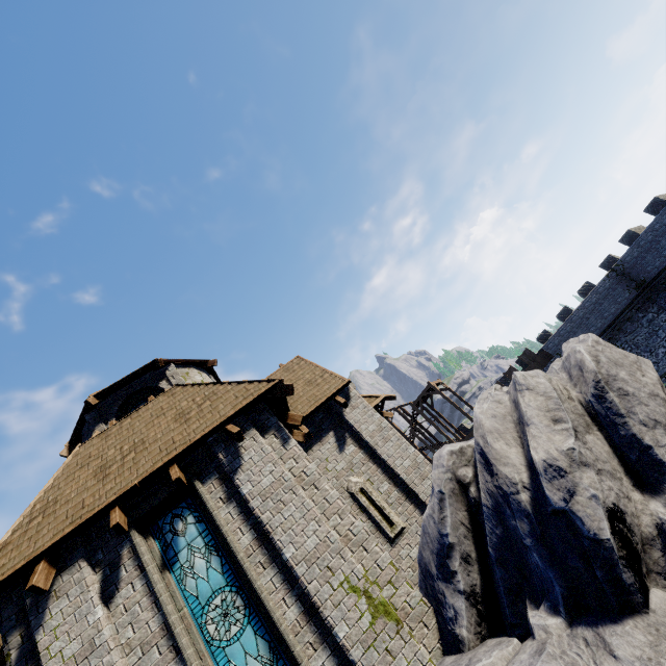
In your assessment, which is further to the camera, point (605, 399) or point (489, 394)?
point (489, 394)

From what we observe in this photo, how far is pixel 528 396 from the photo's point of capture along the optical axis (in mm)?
5961

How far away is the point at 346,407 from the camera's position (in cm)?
1095

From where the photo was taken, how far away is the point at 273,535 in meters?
6.49

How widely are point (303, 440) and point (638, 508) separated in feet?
25.0

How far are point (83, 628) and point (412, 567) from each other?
716 centimetres

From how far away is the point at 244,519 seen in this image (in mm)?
6848

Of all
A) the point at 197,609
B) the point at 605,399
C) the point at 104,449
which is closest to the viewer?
the point at 605,399

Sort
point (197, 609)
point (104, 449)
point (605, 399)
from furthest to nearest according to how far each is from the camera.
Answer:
point (104, 449) > point (197, 609) > point (605, 399)

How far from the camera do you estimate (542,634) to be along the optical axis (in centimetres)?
459

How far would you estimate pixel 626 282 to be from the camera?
26.6 metres

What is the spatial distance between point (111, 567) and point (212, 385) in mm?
4389

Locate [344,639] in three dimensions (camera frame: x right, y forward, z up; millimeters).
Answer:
(200, 5578, -5134)

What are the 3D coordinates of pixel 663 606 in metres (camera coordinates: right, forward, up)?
(4.26, 4.29, -3.52)

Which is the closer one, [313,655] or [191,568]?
[313,655]

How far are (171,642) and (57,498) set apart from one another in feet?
13.5

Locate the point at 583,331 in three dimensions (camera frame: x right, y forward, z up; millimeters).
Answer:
(21055, 28016, 131)

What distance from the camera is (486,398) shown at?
7.19 metres

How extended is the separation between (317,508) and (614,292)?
31427 mm

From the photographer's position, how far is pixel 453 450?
22.3 ft

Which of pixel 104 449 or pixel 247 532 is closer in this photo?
pixel 247 532

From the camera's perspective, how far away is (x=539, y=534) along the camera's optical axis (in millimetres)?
5109

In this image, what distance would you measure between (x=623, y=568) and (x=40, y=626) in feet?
29.8
